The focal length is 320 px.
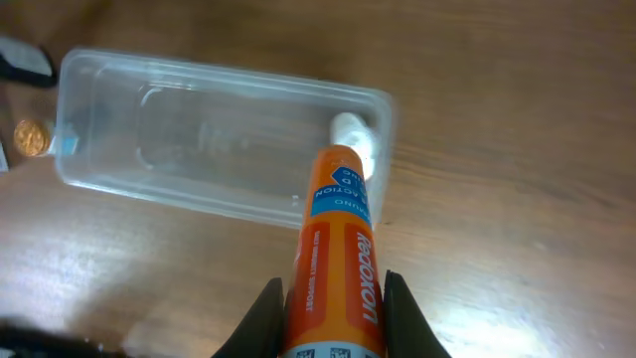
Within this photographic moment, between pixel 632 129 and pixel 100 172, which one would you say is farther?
pixel 100 172

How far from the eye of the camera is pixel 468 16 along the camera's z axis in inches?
14.00

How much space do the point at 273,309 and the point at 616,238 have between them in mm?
450

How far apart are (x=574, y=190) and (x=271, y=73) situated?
1.217 ft

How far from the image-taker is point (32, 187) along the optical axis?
0.434 metres

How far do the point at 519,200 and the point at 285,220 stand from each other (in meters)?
0.272

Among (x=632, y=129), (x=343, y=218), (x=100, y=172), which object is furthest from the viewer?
(x=100, y=172)

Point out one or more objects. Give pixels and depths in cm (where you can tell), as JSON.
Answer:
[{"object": "container", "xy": [220, 73], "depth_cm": 39.2}, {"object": "orange tube", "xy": [338, 260], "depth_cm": 8.6}, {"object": "bottle", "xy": [354, 138]}]

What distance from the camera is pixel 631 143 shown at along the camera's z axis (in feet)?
1.140

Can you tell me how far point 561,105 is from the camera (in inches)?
13.86

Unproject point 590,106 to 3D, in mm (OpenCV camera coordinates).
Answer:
(301, -78, 349)

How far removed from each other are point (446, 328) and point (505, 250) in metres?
0.117

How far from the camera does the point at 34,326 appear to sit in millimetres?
453

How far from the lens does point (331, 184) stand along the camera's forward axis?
12.4 centimetres

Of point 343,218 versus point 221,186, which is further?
point 221,186

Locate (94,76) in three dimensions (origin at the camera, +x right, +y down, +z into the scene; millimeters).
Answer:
(-228, -106, 331)

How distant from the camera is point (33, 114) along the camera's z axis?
1.395 ft

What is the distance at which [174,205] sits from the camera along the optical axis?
1.355 feet
